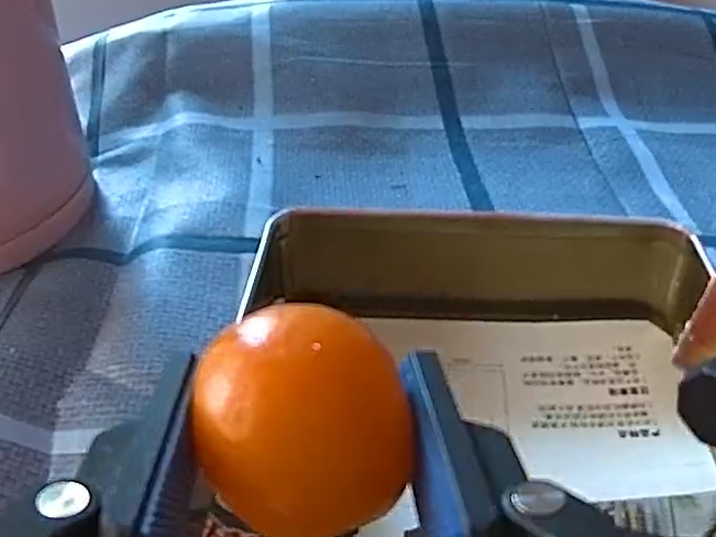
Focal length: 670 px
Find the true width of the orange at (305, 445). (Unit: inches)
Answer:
1.3
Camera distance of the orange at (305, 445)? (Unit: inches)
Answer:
3.6
